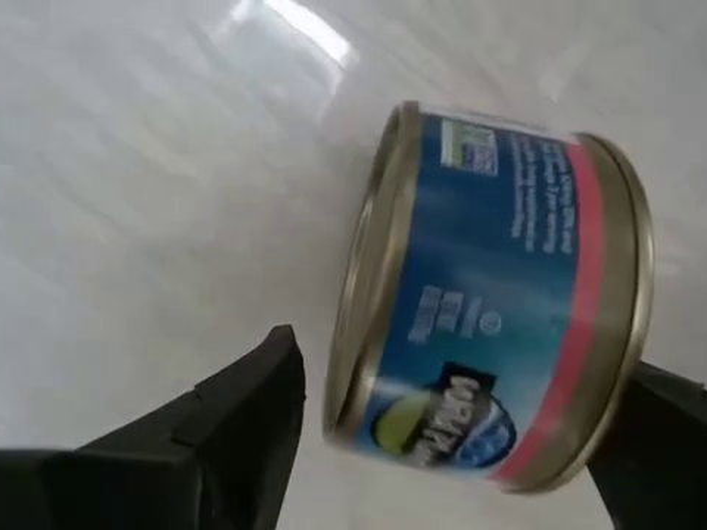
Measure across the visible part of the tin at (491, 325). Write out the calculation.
Physical size ≈ 6.5 cm
Edges: (459, 473), (534, 130)
Apparent size = √((534 − 459)² + (473 − 130)²) = 351 px
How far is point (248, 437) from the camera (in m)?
0.072
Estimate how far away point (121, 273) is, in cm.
14.2
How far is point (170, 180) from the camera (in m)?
0.140
